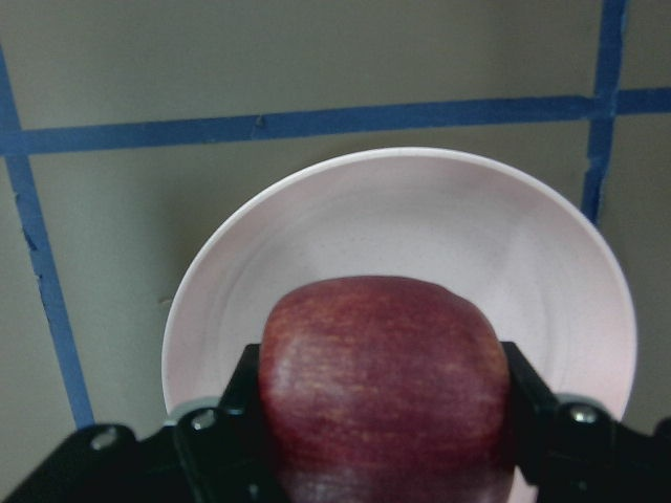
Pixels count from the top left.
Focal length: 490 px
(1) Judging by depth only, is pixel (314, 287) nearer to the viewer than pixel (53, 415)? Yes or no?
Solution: yes
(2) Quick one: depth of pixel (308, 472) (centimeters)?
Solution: 11 cm
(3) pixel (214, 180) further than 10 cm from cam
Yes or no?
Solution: yes
